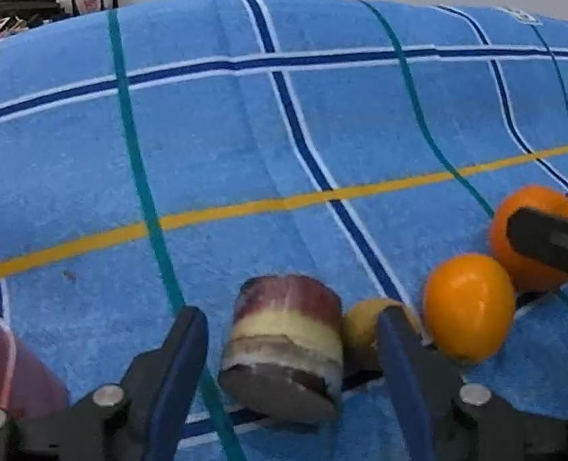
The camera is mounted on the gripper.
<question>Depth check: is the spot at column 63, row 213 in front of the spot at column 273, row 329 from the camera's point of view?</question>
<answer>no</answer>
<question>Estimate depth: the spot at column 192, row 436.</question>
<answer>roughly 11.7 centimeters</answer>
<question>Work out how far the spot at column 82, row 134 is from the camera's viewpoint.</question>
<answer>roughly 16.6 centimeters</answer>
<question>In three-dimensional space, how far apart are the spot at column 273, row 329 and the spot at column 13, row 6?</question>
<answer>roughly 180.1 centimeters</answer>
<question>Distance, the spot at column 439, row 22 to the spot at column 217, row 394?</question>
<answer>roughly 25.0 centimeters</answer>
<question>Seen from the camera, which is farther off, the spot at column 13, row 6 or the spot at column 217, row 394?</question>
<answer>the spot at column 13, row 6</answer>
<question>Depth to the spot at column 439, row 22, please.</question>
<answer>roughly 23.1 centimeters</answer>
